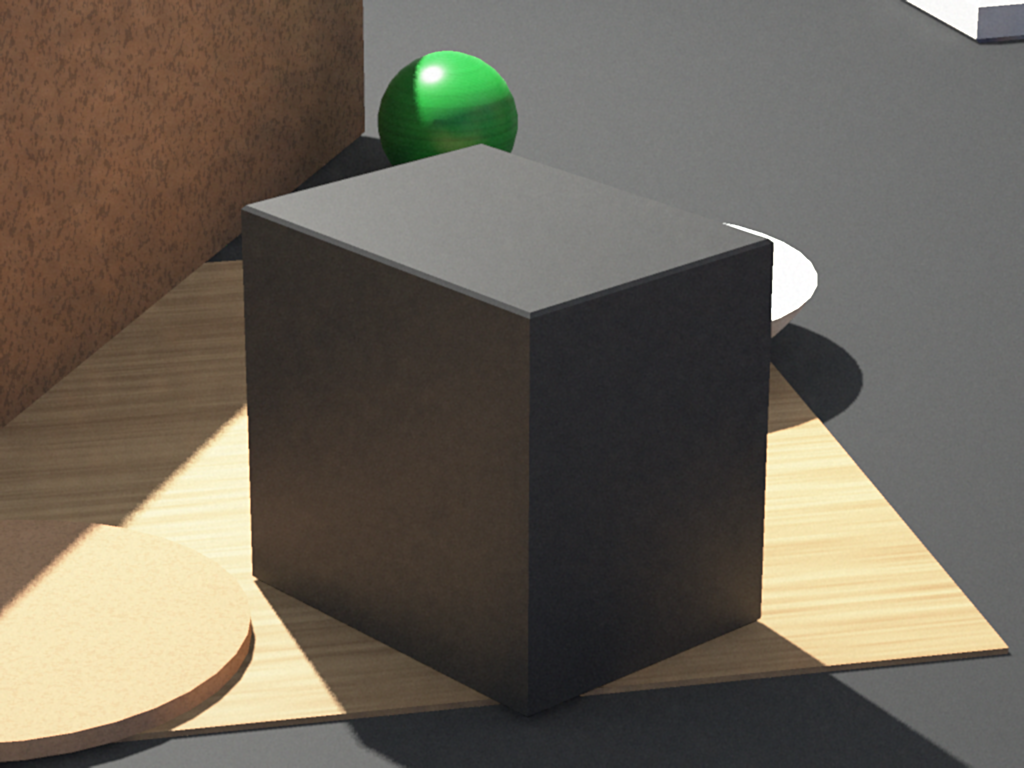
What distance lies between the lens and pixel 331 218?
602mm

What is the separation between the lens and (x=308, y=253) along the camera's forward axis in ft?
1.957

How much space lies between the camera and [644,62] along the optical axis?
3.327 ft

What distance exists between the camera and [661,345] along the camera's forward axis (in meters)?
0.578

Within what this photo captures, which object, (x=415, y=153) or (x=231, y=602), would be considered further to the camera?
(x=415, y=153)

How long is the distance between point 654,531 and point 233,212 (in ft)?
0.915

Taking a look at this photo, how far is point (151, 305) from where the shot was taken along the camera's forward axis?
79.2 cm

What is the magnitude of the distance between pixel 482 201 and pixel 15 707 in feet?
0.440

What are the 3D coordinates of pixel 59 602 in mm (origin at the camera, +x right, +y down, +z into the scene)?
(-90, 44, 619)

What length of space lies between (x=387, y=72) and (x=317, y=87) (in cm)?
11.2

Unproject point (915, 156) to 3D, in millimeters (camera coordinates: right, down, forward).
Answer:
(119, -67, 918)

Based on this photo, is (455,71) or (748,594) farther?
(455,71)

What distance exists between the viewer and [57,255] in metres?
0.734

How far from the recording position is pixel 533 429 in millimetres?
560

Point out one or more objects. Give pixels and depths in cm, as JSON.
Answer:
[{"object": "box", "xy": [508, 419], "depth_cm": 56.3}]

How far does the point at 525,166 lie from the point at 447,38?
415mm

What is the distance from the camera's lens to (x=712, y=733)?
0.579m

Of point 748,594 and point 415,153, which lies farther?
point 415,153
